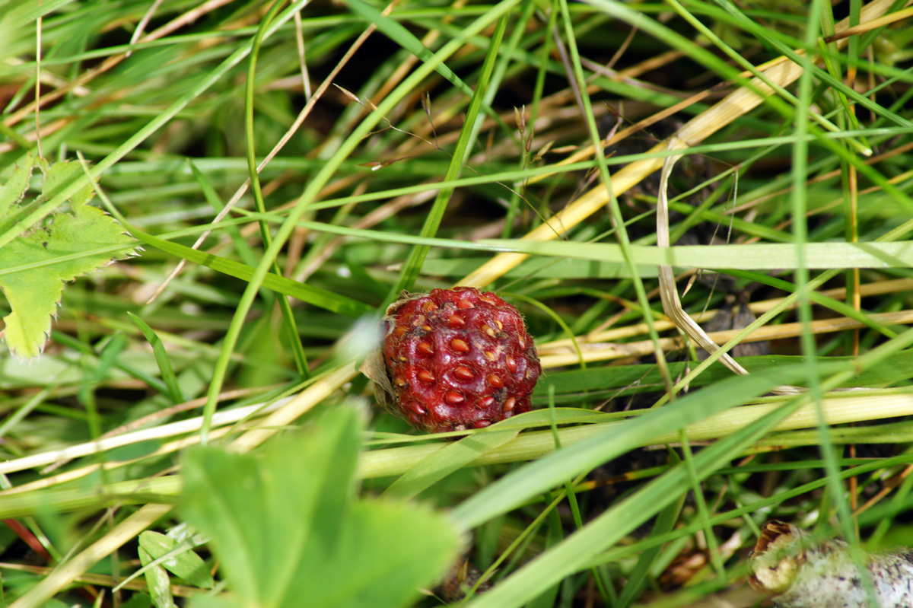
Q: How far off is the wild strawberry from whoever took this picture?
A: 60 mm
Q: How far off is pixel (490,350) from whoever took this picture?
A: 60 mm
Q: Could you check which is nearer to the camera, pixel (332,512) or pixel (599,320)?
A: pixel (332,512)
